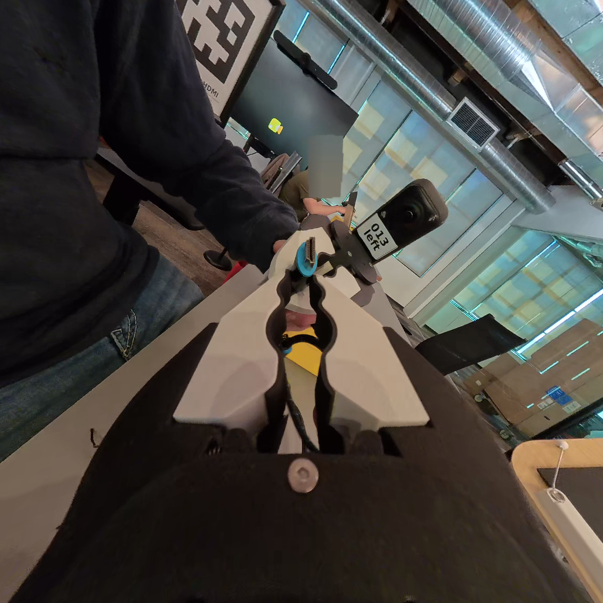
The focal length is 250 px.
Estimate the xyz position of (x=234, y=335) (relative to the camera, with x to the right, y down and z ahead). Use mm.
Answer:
(-24, 12, 89)

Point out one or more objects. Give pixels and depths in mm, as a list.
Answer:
- wooden chair (571, 489): 269 mm

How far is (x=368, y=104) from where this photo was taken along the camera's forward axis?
13.919 ft

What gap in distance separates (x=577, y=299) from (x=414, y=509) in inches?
272.59

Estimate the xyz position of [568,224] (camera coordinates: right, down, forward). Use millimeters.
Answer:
(3674, -1064, 3476)

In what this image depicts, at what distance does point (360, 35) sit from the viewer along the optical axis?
3376 mm

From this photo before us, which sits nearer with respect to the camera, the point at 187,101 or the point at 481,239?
the point at 187,101

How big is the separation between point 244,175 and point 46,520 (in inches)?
14.98

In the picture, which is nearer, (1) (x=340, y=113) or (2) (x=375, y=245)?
(2) (x=375, y=245)

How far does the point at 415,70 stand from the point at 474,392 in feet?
15.05

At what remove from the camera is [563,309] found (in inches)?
190.97

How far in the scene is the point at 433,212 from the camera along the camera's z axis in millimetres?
211

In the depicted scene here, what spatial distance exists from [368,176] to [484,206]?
7.243 feet

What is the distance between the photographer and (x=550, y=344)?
10.577 ft

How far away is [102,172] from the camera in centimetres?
149.1

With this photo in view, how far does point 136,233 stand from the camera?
40.9 centimetres

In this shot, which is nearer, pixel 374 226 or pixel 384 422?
pixel 384 422

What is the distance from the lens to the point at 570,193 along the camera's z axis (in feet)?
12.16
